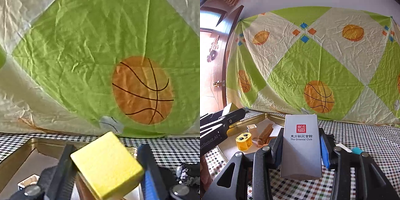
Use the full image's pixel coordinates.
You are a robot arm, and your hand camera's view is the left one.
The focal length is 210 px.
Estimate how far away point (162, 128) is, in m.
0.510
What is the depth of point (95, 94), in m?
0.471
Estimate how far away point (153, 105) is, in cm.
48.7
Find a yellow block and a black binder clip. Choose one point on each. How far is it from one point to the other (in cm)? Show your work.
Yellow block: pixel (107, 168), depth ≈ 9.3 cm
Black binder clip: pixel (193, 172), depth ≈ 29.1 cm
Difference in the image plane ≈ 15.7 cm
Depth difference = 29.1 - 9.3 = 19.8 cm
Straight-line distance = √(difference in the image plane² + depth difference²) = √(15.7² + 19.8²) = 25.3 cm
